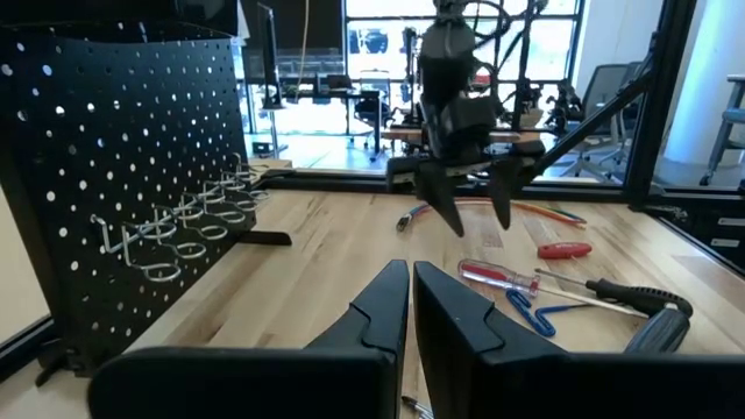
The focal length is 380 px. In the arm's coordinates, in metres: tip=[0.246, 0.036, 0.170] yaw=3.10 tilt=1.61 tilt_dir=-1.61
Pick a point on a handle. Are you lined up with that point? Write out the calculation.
Handle: pixel (647, 298)
Where the gripper would land if lowered straight down: below the picture
Error right in the picture ≈ 0.278 m
Error up in the picture ≈ 0.261 m
Picture right, in the arm's axes = (cos(yaw), sin(yaw)) = (cos(3.10), sin(3.10)) = (-0.999, 0.042)
Picture up, in the arm's axes = (-sin(yaw), cos(yaw)) = (-0.042, -0.999)
Move = error right × picture right + error up × picture up = 0.278 × (-0.999, 0.042) + 0.261 × (-0.042, -0.999) = (-0.289, -0.249) m
New position = tip + move = (0.246, 0.036) + (-0.289, -0.249) = (-0.043, -0.213) m
Distance to move = √((-0.289)² + (-0.249)²) = 0.381 m
Lined up (within 0.02 m)? 0.381 ≥ 0.02, so no
